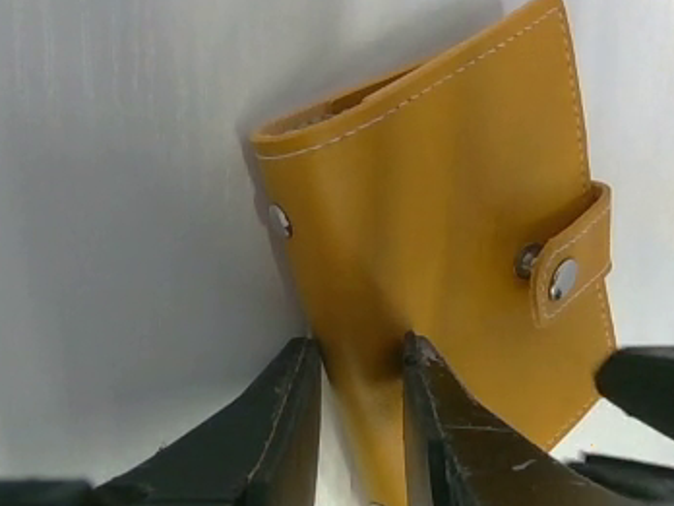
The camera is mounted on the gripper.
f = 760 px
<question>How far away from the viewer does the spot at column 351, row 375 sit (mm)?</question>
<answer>about 146 mm</answer>
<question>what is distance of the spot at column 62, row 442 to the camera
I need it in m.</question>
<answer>about 0.125 m</answer>
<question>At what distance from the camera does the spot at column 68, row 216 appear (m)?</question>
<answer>about 0.117 m</answer>
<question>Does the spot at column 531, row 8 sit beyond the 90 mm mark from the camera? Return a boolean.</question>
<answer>true</answer>
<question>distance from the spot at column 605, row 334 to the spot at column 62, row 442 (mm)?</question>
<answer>about 130 mm</answer>
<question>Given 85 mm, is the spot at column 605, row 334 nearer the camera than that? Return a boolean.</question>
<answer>false</answer>
